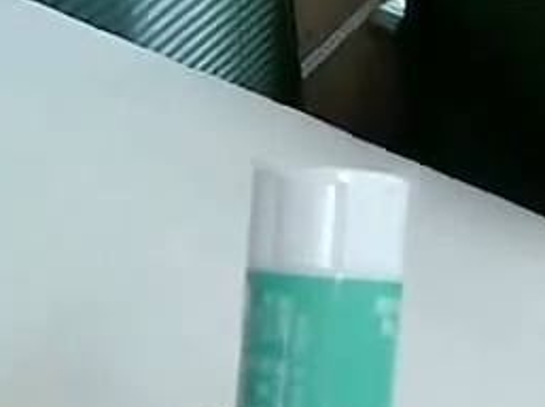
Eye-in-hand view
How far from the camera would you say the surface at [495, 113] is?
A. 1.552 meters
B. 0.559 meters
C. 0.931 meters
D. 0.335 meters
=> B. 0.559 meters
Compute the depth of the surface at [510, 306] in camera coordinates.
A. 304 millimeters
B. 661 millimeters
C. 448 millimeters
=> C. 448 millimeters
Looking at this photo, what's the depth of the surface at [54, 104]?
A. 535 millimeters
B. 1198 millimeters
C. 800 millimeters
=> A. 535 millimeters
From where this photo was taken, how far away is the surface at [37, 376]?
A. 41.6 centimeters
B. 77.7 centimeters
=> A. 41.6 centimeters
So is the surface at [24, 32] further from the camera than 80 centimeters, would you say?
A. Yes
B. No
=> B. No
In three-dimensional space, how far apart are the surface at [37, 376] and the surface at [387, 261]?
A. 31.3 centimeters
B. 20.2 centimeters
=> A. 31.3 centimeters
